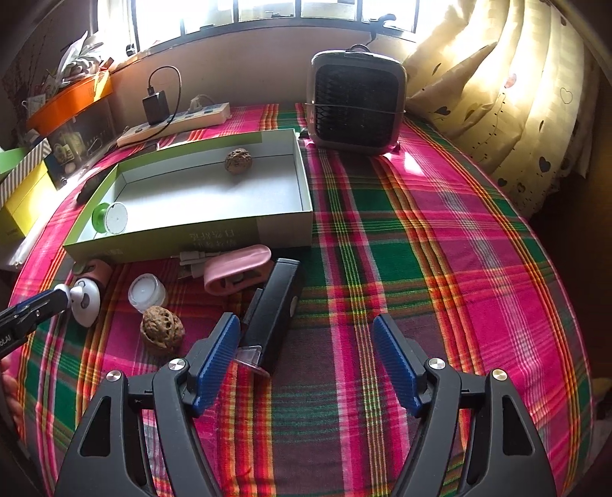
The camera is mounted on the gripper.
> Which object lies further away from the lens, the green-and-white spool seen at column 111, row 218 or the white power strip seen at column 172, row 124?
I think the white power strip.
> The open green box seen at column 283, row 226 — depth, in inches?
Close to 6.2 inches.
> What's the camera depth reading for the walnut seen at column 163, row 331, in inches?
Around 4.3 inches.
> Need to know if the small fan heater seen at column 356, row 111 is further from the camera than the pink curved case seen at column 237, row 268. Answer yes or no.
yes
> What distance separates the spot at pixel column 492, row 315 from the camera, in inches?
5.4 inches.
> Say the depth of the spot at pixel column 156, row 221. Report lengths in inches.
It's about 7.8 inches away.
> How far into the scene is the spot at pixel column 311, row 187, counting from the camera, in inches?
The camera is 8.9 inches from the spot at pixel column 311, row 187.
